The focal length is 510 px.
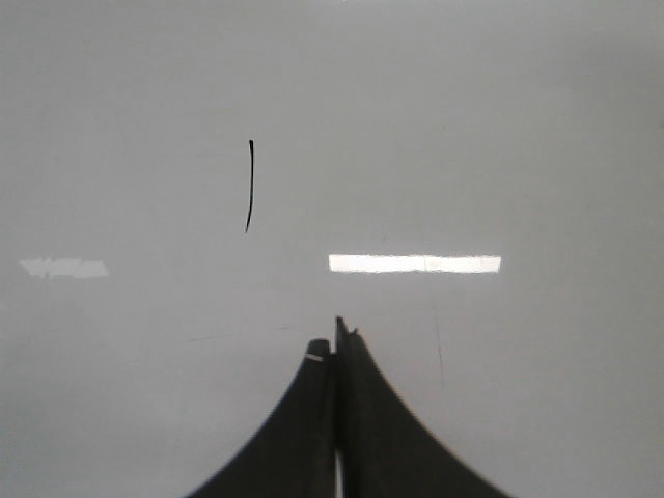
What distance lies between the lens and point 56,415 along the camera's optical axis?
0.373 metres

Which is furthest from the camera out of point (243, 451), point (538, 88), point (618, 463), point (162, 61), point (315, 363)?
point (162, 61)

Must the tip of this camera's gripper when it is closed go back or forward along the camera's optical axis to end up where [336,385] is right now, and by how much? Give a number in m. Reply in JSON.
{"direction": "back", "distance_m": 0.026}

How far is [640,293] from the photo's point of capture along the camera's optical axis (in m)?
0.355

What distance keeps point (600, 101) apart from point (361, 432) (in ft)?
1.238

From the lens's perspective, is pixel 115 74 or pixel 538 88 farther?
pixel 115 74

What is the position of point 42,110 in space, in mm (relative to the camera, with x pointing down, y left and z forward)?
(-101, 228, 410)

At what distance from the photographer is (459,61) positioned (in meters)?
0.387

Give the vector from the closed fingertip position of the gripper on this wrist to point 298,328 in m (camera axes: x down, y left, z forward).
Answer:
(0.034, 0.025, 0.253)

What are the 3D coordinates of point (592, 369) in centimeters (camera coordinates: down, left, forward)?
(9.0, -17.9, 35.0)

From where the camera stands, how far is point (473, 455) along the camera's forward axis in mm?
347

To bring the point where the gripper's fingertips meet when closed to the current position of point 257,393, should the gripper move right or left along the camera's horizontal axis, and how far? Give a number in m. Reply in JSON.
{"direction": "left", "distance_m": 0.054}

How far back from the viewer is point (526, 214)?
1.208ft

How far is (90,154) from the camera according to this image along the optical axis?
0.402 m

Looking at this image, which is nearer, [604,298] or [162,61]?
[604,298]

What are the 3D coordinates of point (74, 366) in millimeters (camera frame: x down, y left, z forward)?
(95, 187, 378)

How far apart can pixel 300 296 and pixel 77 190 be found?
0.193 meters

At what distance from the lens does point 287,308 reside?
372 mm

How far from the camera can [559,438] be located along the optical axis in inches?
13.57

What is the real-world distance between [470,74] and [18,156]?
0.357 m

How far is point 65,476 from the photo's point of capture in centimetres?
36.7

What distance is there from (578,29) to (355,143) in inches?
7.29

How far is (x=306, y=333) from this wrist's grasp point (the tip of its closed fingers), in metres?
0.255

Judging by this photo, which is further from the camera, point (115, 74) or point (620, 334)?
point (115, 74)

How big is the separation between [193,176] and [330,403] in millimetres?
332

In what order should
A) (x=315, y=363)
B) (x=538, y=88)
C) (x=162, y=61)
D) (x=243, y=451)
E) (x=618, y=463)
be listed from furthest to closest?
(x=162, y=61) > (x=538, y=88) > (x=618, y=463) > (x=315, y=363) > (x=243, y=451)

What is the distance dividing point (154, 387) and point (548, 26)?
1.290ft
